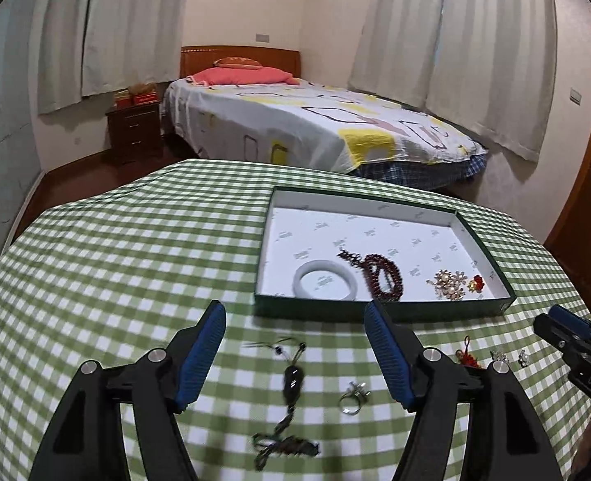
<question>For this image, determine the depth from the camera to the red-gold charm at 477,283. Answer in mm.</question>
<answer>Roughly 284mm.</answer>
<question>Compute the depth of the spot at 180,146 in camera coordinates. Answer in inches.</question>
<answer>Roughly 77.8in.</answer>
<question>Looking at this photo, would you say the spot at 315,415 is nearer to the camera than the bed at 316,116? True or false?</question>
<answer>True.</answer>
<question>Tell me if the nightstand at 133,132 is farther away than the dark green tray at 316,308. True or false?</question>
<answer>True.</answer>
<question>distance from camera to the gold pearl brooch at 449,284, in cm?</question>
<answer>Roughly 28.5cm.</answer>
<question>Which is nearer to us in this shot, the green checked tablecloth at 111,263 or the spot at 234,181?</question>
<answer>The green checked tablecloth at 111,263.</answer>
